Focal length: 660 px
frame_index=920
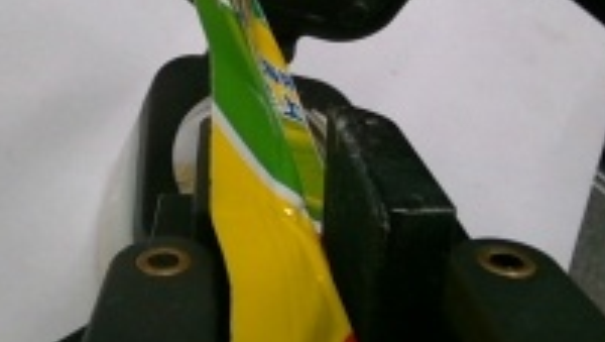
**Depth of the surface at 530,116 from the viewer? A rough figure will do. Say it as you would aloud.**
thirty-nine centimetres

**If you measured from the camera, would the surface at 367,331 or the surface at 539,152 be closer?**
the surface at 367,331

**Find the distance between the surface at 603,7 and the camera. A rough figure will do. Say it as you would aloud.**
one hundred thirty-one centimetres

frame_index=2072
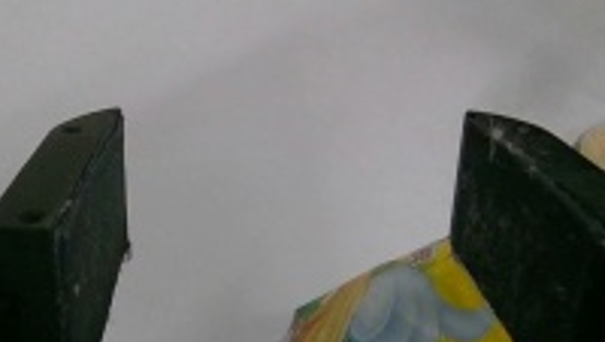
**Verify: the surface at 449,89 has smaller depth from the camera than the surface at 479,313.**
no

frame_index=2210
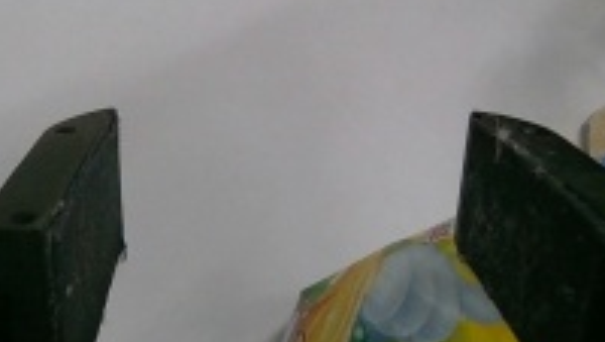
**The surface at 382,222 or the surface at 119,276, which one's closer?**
the surface at 119,276

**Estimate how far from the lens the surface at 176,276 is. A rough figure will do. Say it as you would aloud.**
twenty-two centimetres

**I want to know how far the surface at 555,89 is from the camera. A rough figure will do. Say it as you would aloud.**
thirty-six centimetres

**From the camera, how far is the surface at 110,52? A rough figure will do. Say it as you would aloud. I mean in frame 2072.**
twenty-six centimetres

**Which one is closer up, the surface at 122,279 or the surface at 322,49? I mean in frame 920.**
the surface at 122,279

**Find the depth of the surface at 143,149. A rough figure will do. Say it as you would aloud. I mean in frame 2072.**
twenty-five centimetres

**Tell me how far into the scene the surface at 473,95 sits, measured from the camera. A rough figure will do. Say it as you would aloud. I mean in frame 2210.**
thirty-three centimetres

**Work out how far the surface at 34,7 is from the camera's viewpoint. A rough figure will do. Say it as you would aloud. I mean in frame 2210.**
twenty-four centimetres

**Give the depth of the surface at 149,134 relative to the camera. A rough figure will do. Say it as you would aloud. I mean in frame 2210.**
twenty-three centimetres

